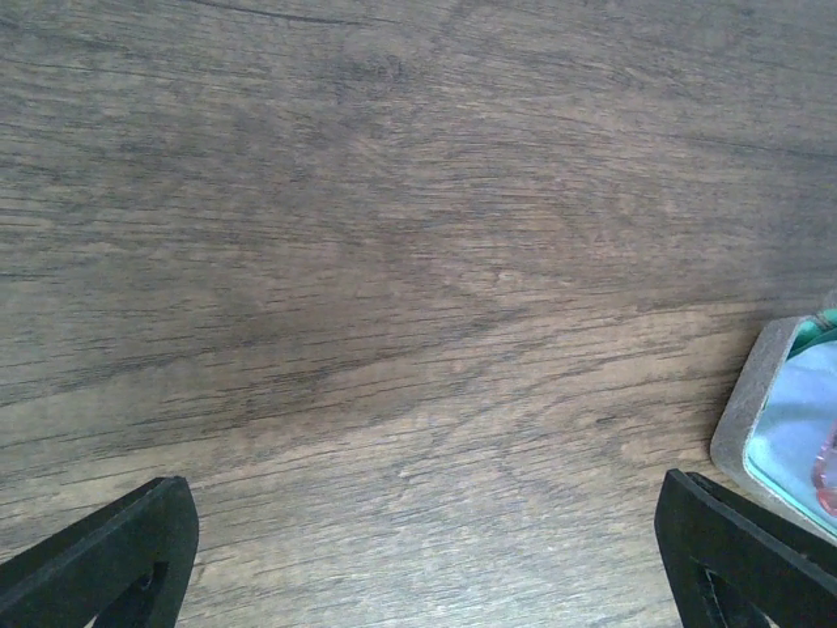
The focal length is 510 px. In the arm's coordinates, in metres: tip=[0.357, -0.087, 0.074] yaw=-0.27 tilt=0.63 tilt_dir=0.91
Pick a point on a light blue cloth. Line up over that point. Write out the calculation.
Light blue cloth: pixel (798, 419)
Going straight down, the gripper lands at: (371, 461)
Offset right in the picture ≈ 0.158 m
Offset up in the picture ≈ 0.010 m
Picture right, in the arm's axes = (cos(yaw), sin(yaw)) = (cos(-0.27), sin(-0.27)) = (0.964, -0.267)
Picture up, in the arm's axes = (-sin(yaw), cos(yaw)) = (0.267, 0.964)
Move = offset right × picture right + offset up × picture up = 0.158 × (0.964, -0.267) + 0.010 × (0.267, 0.964) = (0.155, -0.033) m
Target = tip + move = (0.357, -0.087) + (0.155, -0.033) = (0.512, -0.120) m
Distance to move = √(0.155² + (-0.033)²) = 0.158 m
Lined up before the move (within 0.02 m)? 0.158 ≥ 0.02, so no
